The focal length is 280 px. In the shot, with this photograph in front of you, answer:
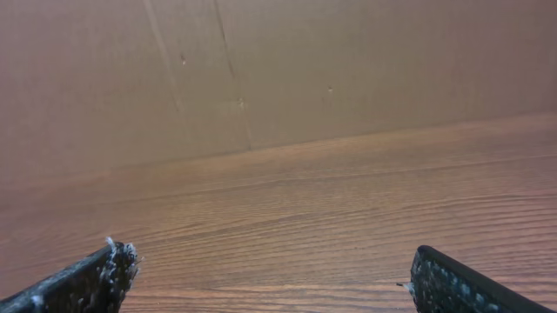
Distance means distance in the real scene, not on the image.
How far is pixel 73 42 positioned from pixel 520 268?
2.718ft

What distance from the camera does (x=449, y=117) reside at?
58.3 cm

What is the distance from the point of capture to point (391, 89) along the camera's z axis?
1.876 ft

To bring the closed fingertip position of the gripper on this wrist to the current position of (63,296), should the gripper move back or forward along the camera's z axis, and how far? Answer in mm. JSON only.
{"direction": "back", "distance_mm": 31}

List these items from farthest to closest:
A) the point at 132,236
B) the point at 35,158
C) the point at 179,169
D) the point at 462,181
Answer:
the point at 35,158, the point at 179,169, the point at 132,236, the point at 462,181

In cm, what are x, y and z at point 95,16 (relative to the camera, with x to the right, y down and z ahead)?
(-37.1, -28.5, 57.4)

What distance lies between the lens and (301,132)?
2.076ft

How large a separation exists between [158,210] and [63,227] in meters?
0.185

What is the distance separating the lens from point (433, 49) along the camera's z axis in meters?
0.531

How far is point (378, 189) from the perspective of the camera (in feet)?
1.414

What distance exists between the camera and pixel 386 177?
45.3 cm

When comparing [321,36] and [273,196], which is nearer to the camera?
[273,196]

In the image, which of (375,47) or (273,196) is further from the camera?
(375,47)

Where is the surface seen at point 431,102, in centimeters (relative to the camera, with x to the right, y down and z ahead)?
(31.7, -10.9, 57.3)

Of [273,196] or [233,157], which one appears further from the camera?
[233,157]

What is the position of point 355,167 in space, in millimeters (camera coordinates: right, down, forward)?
(142, 21, 504)

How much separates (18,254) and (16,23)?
18.90 inches

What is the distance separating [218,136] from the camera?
66.0cm

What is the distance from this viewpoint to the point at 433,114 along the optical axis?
584 mm

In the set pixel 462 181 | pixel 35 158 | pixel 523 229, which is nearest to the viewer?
pixel 523 229

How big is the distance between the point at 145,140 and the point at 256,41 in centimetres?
36.0

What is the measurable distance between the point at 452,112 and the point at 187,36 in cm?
56.6

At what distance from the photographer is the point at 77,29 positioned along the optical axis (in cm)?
58.8

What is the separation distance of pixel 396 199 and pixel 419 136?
21.9 centimetres

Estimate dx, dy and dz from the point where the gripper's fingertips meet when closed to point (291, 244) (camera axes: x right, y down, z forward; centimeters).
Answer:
(2.0, 8.0, 26.7)

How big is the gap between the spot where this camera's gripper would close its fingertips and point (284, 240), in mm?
286

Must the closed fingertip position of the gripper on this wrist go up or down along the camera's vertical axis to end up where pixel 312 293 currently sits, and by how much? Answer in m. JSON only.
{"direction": "down", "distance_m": 0.109}
